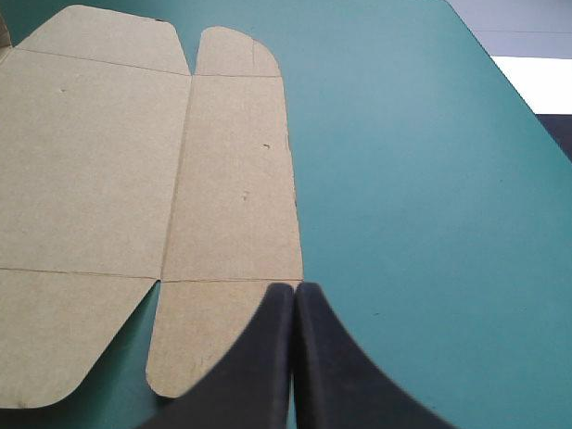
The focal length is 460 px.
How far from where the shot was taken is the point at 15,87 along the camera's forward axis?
0.436 meters

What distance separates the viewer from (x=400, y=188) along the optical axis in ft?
1.286

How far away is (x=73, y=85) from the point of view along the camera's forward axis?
0.448 metres

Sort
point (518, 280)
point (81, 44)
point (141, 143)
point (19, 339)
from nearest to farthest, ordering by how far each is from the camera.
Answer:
1. point (19, 339)
2. point (518, 280)
3. point (141, 143)
4. point (81, 44)

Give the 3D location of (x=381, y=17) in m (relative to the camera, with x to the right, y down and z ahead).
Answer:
(0.134, -0.277, 0.635)

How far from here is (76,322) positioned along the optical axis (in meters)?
0.274

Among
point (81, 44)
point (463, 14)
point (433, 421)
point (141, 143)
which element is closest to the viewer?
point (433, 421)

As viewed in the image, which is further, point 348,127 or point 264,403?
point 348,127

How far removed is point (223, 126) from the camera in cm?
44.2

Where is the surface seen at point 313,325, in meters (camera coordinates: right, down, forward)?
(0.006, 0.023, 0.095)

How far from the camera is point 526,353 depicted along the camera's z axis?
294 mm

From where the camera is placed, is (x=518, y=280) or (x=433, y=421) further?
(x=518, y=280)

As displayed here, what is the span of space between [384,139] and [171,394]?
0.296m

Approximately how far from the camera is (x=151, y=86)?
47.5 cm

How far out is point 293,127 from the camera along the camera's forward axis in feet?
1.462

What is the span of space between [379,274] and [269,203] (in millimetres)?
103

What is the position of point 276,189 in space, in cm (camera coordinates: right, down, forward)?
(-0.8, -2.1, 38.0)

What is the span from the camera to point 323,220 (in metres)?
0.362

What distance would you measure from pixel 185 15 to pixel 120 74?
0.179m

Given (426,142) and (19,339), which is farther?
(426,142)

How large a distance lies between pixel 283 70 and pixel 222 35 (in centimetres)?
10.9

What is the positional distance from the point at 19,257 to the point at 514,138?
43.7 cm

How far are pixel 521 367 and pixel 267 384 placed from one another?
26.7 cm
